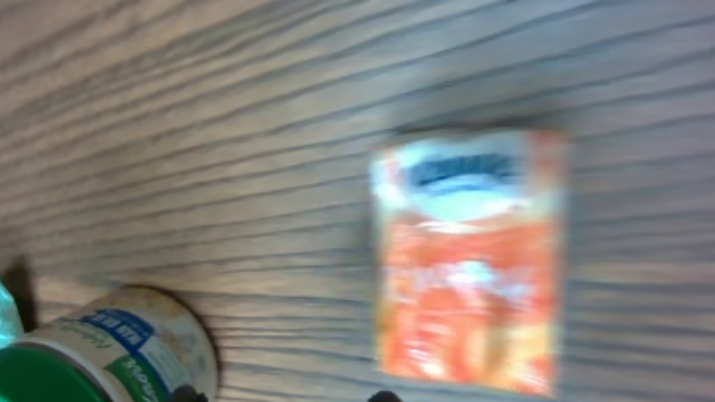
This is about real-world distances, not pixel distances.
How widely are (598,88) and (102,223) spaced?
19.0 cm

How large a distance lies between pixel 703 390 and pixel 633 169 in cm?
7.3

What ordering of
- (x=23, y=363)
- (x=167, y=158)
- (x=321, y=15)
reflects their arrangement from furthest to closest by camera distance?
1. (x=167, y=158)
2. (x=321, y=15)
3. (x=23, y=363)

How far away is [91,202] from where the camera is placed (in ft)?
0.683

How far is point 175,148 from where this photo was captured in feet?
0.639

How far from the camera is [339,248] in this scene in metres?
0.187

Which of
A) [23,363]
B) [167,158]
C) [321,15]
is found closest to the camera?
[23,363]

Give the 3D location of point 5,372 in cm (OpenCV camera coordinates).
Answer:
(-10.1, 4.9, 13.5)

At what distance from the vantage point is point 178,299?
8.14 inches

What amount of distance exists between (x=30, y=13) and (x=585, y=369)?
24.7 centimetres

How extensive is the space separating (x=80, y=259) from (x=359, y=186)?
13.1 centimetres

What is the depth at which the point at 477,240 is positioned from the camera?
145 millimetres

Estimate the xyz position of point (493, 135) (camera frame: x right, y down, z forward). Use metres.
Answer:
(0.036, -0.017, 0.144)

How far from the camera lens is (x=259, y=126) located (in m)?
0.186

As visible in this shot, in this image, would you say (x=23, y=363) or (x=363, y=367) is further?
(x=363, y=367)

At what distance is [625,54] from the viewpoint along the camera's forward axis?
0.158 m

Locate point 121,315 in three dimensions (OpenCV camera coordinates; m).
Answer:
(-0.085, 0.041, 0.176)

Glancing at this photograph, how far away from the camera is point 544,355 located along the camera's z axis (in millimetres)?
149

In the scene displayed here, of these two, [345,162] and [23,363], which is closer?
[23,363]

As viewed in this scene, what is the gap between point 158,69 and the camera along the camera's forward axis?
19.1 centimetres

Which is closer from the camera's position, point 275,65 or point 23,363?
point 23,363

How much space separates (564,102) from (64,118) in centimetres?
18.8

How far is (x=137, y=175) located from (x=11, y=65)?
0.245 feet
